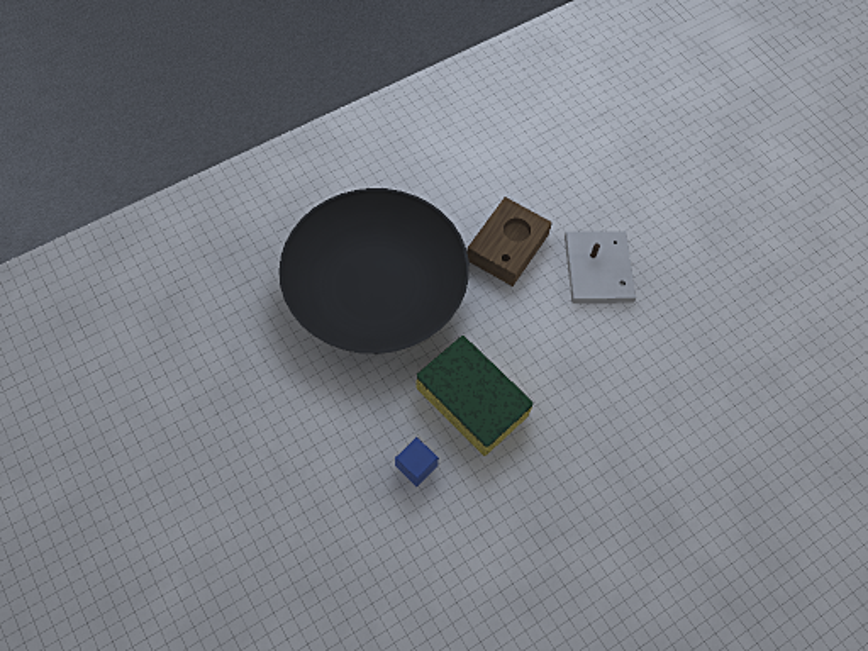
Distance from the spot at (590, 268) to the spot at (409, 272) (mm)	176
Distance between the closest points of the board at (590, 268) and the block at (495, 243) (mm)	16
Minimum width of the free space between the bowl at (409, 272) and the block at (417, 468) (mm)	78
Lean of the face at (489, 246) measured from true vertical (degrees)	89
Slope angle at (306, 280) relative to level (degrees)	37
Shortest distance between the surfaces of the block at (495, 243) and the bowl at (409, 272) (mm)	11
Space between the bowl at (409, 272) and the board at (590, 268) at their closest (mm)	105
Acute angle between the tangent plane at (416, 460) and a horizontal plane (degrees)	1
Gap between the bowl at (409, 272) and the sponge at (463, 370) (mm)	17
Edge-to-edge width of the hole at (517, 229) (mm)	27
